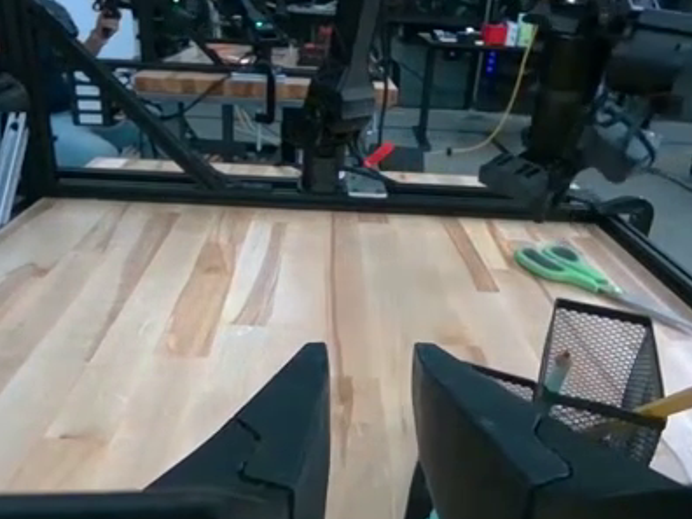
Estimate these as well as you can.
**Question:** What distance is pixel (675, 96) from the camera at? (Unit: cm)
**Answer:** Approximately 43.2cm.

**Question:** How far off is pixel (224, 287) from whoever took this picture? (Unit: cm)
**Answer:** Approximately 53.3cm.

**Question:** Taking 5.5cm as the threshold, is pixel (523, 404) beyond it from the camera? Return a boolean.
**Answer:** True

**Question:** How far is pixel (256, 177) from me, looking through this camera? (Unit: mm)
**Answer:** Approximately 777mm.

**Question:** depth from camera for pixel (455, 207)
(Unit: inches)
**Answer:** Approximately 29.3in.

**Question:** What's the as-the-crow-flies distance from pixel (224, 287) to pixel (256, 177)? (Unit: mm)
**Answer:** Approximately 281mm.

